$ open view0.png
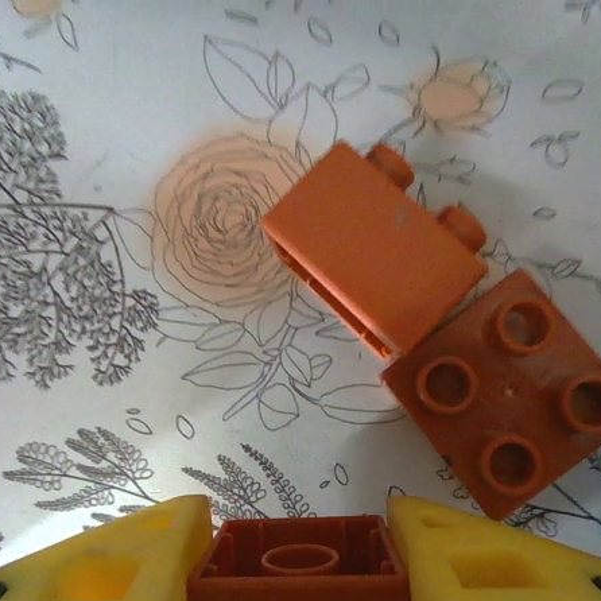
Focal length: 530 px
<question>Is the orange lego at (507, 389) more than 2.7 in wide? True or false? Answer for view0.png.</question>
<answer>False.</answer>
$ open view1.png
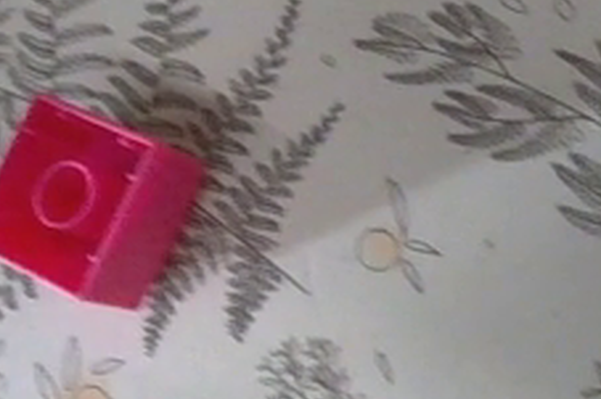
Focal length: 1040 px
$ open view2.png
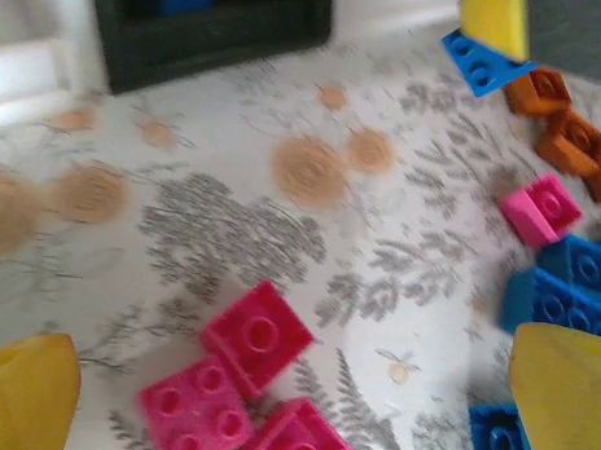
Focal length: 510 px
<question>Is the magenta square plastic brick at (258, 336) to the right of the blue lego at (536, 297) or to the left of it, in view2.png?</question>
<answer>Left.</answer>
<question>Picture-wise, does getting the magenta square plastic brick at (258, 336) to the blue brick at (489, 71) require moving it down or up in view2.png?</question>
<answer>Up.</answer>
